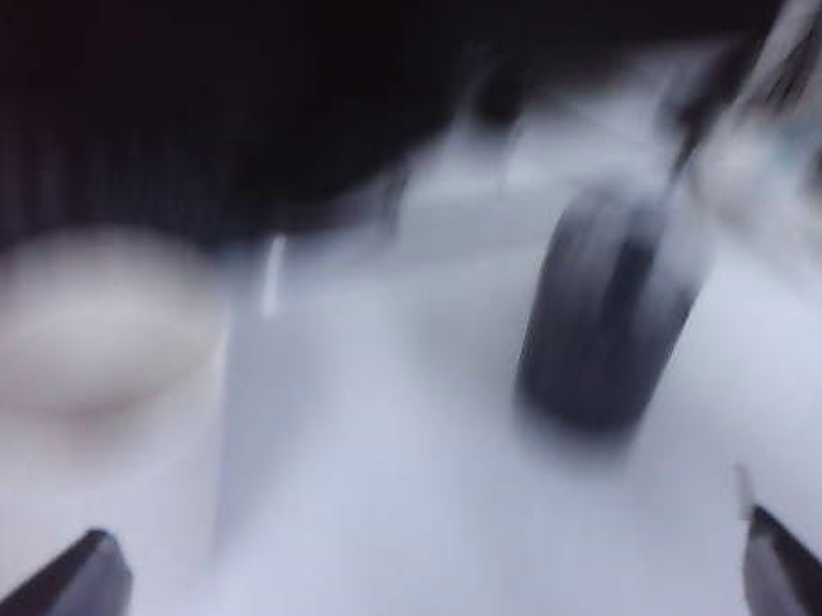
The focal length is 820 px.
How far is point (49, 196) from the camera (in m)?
0.44
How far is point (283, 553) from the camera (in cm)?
35.4
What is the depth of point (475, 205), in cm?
55.5
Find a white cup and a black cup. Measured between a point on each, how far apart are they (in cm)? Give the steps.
White cup: at (84, 379), depth ≈ 31.6 cm
Black cup: at (609, 325), depth ≈ 36.1 cm
Offset in the image plane ≈ 20.7 cm
Depth offset = 36.1 − 31.6 = 4.5 cm
Total distance = √(offset in the image plane² + depth offset²) = √(20.7² + 4.5²) = 21.2 cm
